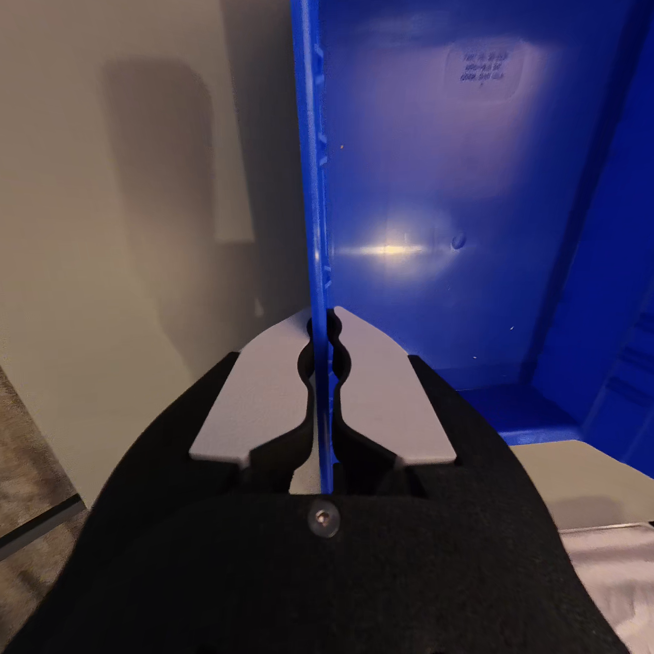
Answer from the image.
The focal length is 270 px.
How much extra depth does point (515, 402) have over point (269, 436)? Answer: around 162 mm
Which is at less depth: point (459, 640) or point (455, 126)? Answer: point (459, 640)
Is the distance from the camera to point (441, 349) greater than the distance to point (9, 415)? Answer: no
